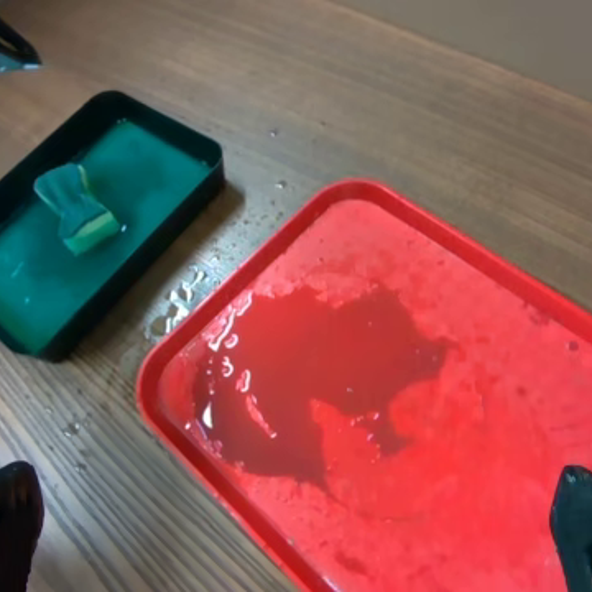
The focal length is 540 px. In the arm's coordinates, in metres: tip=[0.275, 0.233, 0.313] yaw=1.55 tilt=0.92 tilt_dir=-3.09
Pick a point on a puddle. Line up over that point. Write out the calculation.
Puddle: pixel (318, 372)
Going straight down, the gripper lands at: (340, 553)
Offset right in the image ≈ -0.014 m
Offset up in the image ≈ 0.137 m
Image right, in the arm's axes = (cos(yaw), sin(yaw)) = (cos(1.55), sin(1.55)) = (0.021, 1.000)
Image up, in the arm's axes = (-sin(yaw), cos(yaw)) = (-1.000, 0.021)
Move = offset right * image right + offset up * image up = -0.014 * (0.021, 1.000) + 0.137 * (-1.000, 0.021) = (-0.137, -0.011) m
New position = tip + move = (0.275, 0.233) + (-0.137, -0.011) = (0.138, 0.222) m
Length of the move = sqrt((-0.137)^2 + (-0.011)^2) = 0.137 m
Already lined up (within 0.02 m)? 0.137 >= 0.02, so no
